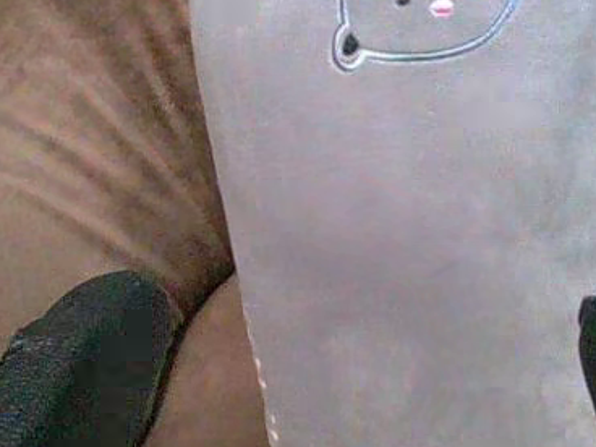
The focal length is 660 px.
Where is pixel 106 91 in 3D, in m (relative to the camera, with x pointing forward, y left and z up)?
(0.605, 0.171, 0.118)

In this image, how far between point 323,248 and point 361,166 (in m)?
0.053

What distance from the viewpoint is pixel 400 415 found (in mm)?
368

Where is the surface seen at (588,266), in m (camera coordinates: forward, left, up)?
(0.311, -0.139, -0.021)

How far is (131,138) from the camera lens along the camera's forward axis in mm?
618

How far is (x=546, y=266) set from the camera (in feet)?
1.007

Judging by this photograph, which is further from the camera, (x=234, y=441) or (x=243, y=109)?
(x=234, y=441)

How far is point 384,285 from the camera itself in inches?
13.16

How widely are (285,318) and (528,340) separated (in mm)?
138

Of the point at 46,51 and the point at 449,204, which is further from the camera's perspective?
the point at 46,51

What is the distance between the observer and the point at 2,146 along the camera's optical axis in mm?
536

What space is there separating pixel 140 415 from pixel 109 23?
1.884 feet

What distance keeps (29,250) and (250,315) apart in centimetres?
21.2

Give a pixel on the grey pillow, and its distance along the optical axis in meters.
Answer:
[438,193], 0.304 meters

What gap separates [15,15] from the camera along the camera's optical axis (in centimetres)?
58.0

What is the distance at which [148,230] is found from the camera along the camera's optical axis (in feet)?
2.058

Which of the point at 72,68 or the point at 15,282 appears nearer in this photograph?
the point at 15,282

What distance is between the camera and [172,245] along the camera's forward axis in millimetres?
651
